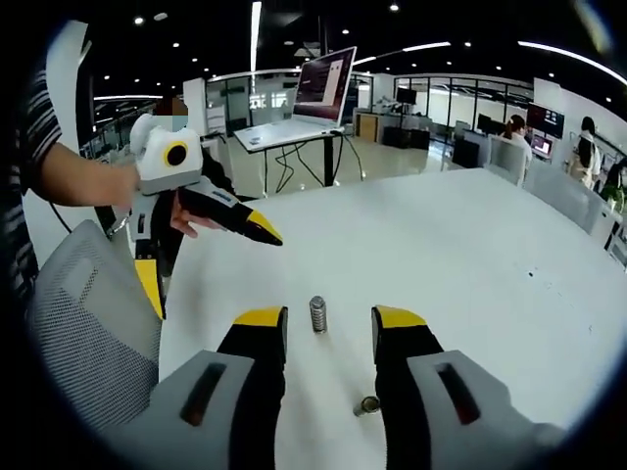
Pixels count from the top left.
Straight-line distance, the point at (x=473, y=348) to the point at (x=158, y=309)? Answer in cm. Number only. 32.2
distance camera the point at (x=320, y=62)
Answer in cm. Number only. 55.9
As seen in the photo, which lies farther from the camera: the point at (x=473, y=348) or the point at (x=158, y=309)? point at (x=473, y=348)
